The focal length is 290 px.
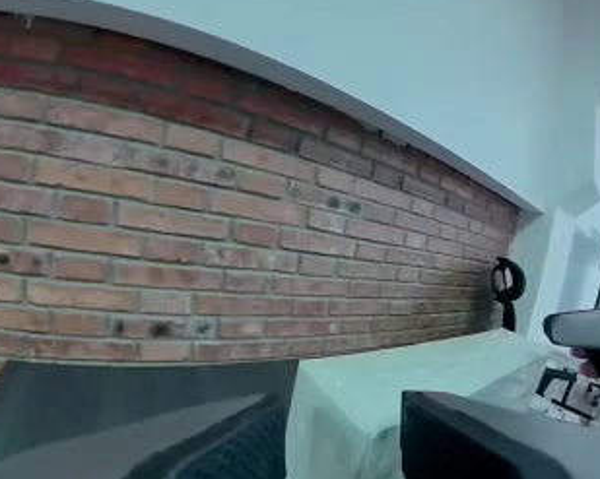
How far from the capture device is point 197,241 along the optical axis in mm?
637

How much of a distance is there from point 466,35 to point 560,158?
913 mm

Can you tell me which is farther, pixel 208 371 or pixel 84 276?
pixel 208 371

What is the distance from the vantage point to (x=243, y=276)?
27.34 inches

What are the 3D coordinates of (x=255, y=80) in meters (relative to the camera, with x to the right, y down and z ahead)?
(-0.109, -0.363, 0.633)

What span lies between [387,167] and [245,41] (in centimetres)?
52.9

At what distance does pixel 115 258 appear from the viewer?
567mm

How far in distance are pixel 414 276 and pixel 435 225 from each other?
20.1cm

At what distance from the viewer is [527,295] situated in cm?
118.5

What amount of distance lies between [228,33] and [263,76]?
135 mm

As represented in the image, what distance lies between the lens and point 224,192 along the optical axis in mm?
648

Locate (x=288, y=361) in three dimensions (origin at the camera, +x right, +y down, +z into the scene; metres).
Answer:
(-0.037, 0.331, 0.761)

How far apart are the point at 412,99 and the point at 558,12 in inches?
64.18

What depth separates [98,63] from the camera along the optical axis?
489 mm

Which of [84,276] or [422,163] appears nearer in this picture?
[84,276]

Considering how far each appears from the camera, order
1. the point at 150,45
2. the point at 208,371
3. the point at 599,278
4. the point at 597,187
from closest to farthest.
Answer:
1. the point at 150,45
2. the point at 208,371
3. the point at 597,187
4. the point at 599,278

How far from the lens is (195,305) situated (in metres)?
0.651

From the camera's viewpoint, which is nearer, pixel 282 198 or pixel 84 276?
pixel 84 276

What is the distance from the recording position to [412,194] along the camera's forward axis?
901 millimetres

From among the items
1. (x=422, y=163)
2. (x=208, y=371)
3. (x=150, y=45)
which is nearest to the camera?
(x=150, y=45)

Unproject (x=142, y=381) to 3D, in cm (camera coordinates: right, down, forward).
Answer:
(-33.8, 29.1, 55.6)

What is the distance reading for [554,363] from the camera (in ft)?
3.650

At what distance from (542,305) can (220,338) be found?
1.537 metres
